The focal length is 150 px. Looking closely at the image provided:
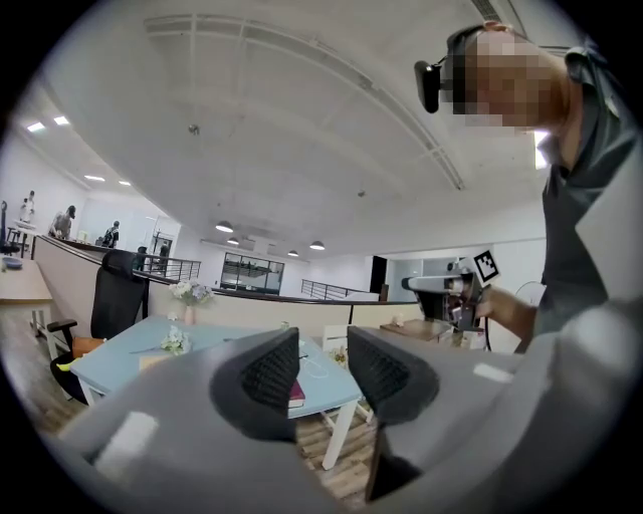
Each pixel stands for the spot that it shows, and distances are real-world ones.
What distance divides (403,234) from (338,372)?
364.5 centimetres

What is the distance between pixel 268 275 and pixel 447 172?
684.6 centimetres

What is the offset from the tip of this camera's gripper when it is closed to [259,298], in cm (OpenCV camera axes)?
(-51.1, 30.4, 100.6)

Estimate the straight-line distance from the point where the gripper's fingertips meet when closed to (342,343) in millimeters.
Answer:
1362

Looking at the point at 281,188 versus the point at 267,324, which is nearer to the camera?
the point at 267,324

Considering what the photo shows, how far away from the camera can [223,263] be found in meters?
5.888

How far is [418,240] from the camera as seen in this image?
320.5 centimetres

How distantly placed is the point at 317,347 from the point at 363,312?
815 millimetres

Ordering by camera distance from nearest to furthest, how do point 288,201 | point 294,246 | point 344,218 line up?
point 288,201
point 344,218
point 294,246

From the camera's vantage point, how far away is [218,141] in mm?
2177

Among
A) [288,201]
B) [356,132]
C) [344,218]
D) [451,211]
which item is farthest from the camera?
[344,218]

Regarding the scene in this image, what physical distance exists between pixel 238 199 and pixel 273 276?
11.802ft

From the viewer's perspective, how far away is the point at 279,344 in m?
0.086

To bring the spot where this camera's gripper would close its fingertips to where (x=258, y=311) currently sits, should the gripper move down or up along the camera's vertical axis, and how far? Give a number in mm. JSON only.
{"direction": "down", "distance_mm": 405}

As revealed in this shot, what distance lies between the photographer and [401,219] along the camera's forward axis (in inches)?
143.21

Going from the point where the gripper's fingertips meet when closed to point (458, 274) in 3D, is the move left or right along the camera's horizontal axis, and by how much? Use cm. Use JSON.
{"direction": "right", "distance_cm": 25.7}

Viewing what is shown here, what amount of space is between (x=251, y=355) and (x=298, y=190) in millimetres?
4052

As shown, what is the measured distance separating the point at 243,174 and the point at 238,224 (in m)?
3.098

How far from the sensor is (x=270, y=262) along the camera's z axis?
652.9 cm

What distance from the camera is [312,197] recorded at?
3.945 meters

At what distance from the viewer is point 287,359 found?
3.75 inches

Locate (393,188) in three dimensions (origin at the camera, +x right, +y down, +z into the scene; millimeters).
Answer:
(1650, -1548, 3217)

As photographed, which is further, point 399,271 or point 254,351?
point 399,271

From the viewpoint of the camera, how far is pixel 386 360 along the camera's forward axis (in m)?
0.069

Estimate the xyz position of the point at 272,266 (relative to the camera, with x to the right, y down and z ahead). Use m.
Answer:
(-2.260, 0.580, 6.530)

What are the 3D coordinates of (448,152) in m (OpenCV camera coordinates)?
(2.044, -1.663, 1.756)

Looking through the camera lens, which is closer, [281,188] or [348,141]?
[348,141]
